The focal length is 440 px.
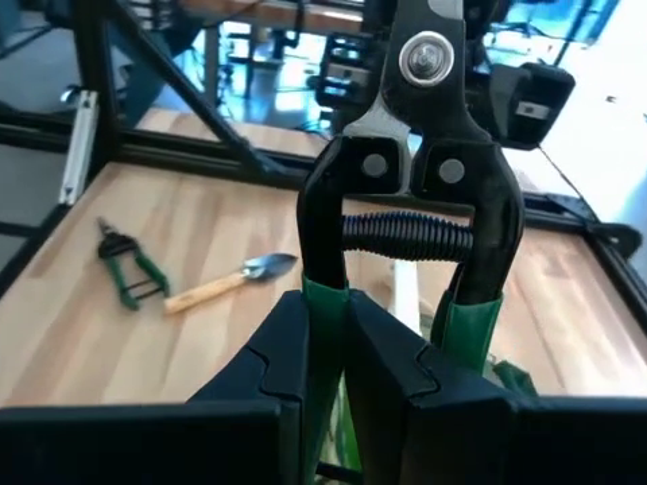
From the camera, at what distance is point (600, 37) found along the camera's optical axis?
3.727 metres

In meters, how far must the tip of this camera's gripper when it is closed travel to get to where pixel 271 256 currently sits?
0.424

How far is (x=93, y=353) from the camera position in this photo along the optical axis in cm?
39.2

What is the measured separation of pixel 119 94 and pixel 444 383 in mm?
633

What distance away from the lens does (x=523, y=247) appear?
64.1 cm

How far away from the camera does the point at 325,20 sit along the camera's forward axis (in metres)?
1.360

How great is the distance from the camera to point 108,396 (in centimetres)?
36.5

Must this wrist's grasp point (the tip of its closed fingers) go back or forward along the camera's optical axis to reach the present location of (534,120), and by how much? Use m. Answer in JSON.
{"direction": "forward", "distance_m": 0.230}

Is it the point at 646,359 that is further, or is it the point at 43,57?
the point at 43,57

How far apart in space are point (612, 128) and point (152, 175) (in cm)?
384.4

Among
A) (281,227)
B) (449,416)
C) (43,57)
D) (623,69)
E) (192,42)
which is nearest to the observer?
(449,416)

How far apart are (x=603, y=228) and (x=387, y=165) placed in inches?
26.99

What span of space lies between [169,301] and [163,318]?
0.75 inches

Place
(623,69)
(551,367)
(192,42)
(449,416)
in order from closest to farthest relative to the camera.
(449,416), (551,367), (192,42), (623,69)

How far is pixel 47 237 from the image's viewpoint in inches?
19.17

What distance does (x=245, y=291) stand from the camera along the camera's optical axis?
48.4 cm

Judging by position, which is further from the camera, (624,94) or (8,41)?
(624,94)

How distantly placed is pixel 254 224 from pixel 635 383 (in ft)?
1.525

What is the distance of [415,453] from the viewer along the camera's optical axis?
0.064 metres

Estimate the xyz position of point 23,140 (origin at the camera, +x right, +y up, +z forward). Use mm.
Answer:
(-442, 150, 607)

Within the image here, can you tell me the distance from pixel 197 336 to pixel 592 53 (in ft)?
14.333

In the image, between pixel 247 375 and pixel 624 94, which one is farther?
pixel 624 94

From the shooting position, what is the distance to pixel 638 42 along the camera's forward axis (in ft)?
11.979

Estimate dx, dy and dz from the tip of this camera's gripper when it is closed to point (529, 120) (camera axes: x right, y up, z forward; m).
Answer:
(0.151, 0.110, 0.229)

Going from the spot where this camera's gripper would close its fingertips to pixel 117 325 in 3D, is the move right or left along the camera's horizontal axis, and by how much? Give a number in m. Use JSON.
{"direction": "left", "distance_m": 0.207}

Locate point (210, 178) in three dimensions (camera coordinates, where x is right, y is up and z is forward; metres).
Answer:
(-0.166, 0.094, 0.633)

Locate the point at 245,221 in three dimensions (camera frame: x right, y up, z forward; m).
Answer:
(-0.104, 0.028, 0.574)
